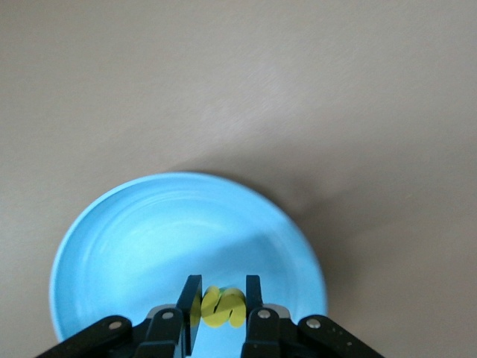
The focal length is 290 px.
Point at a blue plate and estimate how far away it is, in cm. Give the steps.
Pixel: (161, 229)
Opposite edges: (55, 261), (306, 241)
Size in the image = sqrt((306 - 55)^2 + (261 - 241)^2) = 252 px
True size ≈ 17.6 cm
Depth = focal length * true size / size in the image = 290 * 17.6 / 252 = 20.3 cm
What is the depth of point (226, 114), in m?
0.208
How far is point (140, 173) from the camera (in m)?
0.218
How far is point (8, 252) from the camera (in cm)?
23.4
